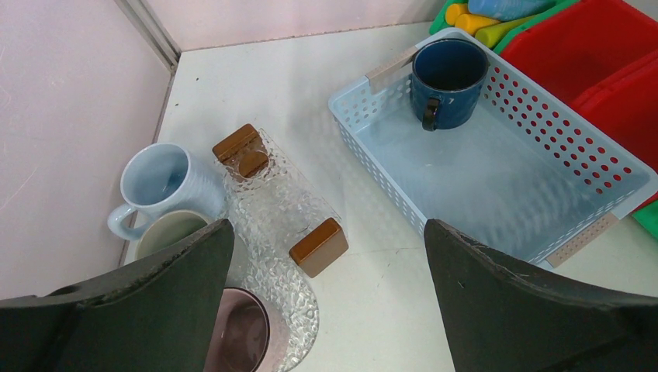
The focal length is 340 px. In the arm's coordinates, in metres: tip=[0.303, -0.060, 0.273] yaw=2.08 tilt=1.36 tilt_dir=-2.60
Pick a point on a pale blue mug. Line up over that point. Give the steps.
Pale blue mug: pixel (154, 173)
Where the gripper would land: (365, 310)
Error right in the picture ≈ -0.268 m
Error up in the picture ≈ 0.169 m
Picture right, in the arm's axes = (cos(yaw), sin(yaw)) = (cos(2.08), sin(2.08)) = (-0.487, 0.873)
Picture up, in the arm's axes = (-sin(yaw), cos(yaw)) = (-0.873, -0.487)
Move = error right · picture right + error up · picture up = -0.268 · (-0.487, 0.873) + 0.169 · (-0.873, -0.487) = (-0.017, -0.316) m
New position = tip + move = (0.303, -0.060) + (-0.017, -0.316) = (0.286, -0.376) m
Distance to move = √((-0.017)² + (-0.316)²) = 0.316 m
Lined up before the move (within 0.02 m)? 0.316 ≥ 0.02, so no
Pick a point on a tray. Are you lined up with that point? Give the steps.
Tray: pixel (521, 176)
Where the gripper would land: (365, 310)
Error right in the picture ≈ 0.206 m
Error up in the picture ≈ 0.154 m
Picture right, in the arm's axes = (cos(yaw), sin(yaw)) = (cos(2.08), sin(2.08)) = (-0.487, 0.873)
Picture up, in the arm's axes = (-sin(yaw), cos(yaw)) = (-0.873, -0.487)
Move = error right · picture right + error up · picture up = 0.206 · (-0.487, 0.873) + 0.154 · (-0.873, -0.487) = (-0.235, 0.105) m
New position = tip + move = (0.303, -0.060) + (-0.235, 0.105) = (0.068, 0.045) m
Distance to move = √((-0.235)² + 0.105²) = 0.257 m
Lined up (within 0.02 m)? 0.257 ≥ 0.02, so no
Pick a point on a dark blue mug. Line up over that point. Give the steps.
Dark blue mug: pixel (451, 62)
Where the gripper would land: (365, 310)
Error right in the picture ≈ 0.135 m
Error up in the picture ≈ 0.304 m
Picture right, in the arm's axes = (cos(yaw), sin(yaw)) = (cos(2.08), sin(2.08)) = (-0.487, 0.873)
Picture up, in the arm's axes = (-sin(yaw), cos(yaw)) = (-0.873, -0.487)
Move = error right · picture right + error up · picture up = 0.135 · (-0.487, 0.873) + 0.304 · (-0.873, -0.487) = (-0.331, -0.030) m
New position = tip + move = (0.303, -0.060) + (-0.331, -0.030) = (-0.028, -0.090) m
Distance to move = √((-0.331)² + (-0.030)²) = 0.332 m
Lined up before the move (within 0.02 m)? 0.332 ≥ 0.02, so no
